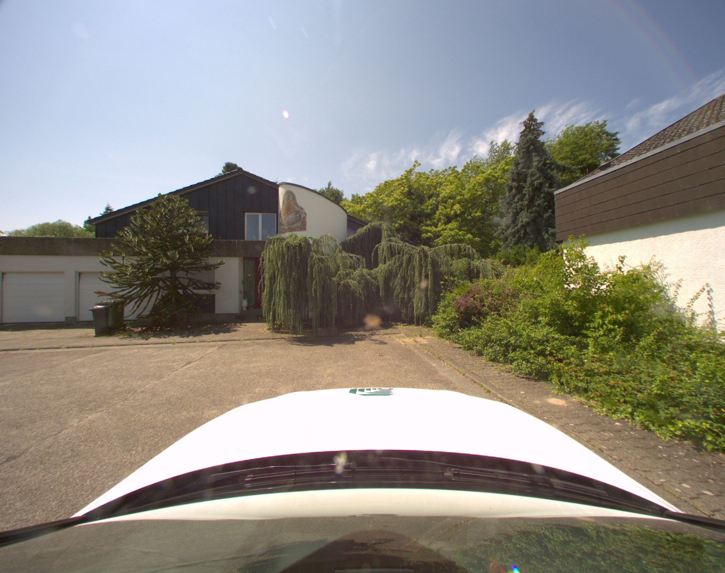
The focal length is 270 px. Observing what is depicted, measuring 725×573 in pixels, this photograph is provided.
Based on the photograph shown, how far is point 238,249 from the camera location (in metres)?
12.2

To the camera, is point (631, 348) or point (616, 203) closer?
point (631, 348)

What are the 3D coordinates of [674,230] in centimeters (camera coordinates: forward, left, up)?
(542, -614, 108)

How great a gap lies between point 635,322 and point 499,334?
267 centimetres

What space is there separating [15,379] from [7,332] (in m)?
8.75

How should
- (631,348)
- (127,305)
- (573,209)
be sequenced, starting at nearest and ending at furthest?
(631,348)
(573,209)
(127,305)

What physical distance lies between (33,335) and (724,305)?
62.3 feet

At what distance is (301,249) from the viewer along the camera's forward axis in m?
8.43

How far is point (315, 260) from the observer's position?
26.8 ft

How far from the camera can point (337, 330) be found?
9466 millimetres

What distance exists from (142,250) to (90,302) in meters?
4.49

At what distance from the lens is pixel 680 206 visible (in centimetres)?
519

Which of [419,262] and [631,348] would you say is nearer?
[631,348]

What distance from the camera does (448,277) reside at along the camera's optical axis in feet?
32.1

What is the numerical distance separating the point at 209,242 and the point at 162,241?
206 centimetres

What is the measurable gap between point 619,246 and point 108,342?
566 inches

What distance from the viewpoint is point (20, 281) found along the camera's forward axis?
1130cm

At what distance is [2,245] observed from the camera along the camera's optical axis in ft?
36.0

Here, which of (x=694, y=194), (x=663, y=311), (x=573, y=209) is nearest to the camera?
(x=663, y=311)

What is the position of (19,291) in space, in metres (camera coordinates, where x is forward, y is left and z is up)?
(11.26, 14.43, -0.27)

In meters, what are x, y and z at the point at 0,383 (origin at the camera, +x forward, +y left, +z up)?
(4.89, 6.62, -1.75)

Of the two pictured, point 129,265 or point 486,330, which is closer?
point 486,330

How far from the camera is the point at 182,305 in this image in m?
10.1
